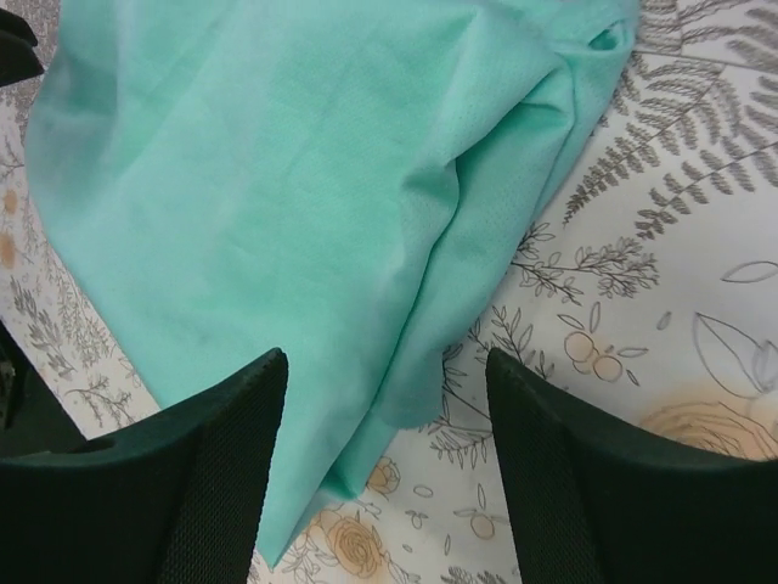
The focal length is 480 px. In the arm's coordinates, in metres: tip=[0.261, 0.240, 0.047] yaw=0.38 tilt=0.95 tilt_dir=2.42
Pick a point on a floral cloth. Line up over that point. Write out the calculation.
Floral cloth: pixel (636, 295)
Spot straight below the gripper: (402, 353)
Offset right in the picture ~ 0.066 m
Offset up in the picture ~ 0.021 m
Picture right, in the arm's axes = (cos(yaw), sin(yaw)) = (cos(0.38), sin(0.38)) = (0.929, 0.371)
Picture up, in the arm's axes = (-sin(yaw), cos(yaw)) = (-0.371, 0.929)
Move = offset right * picture right + offset up * picture up = 0.066 * (0.929, 0.371) + 0.021 * (-0.371, 0.929) = (0.054, 0.044) m
Goal = tip + move = (0.261, 0.240) + (0.054, 0.044) = (0.315, 0.284) m
Distance to move = sqrt(0.054**2 + 0.044**2) = 0.070 m
Lined up already (within 0.02 m)? 0.070 >= 0.02, so no
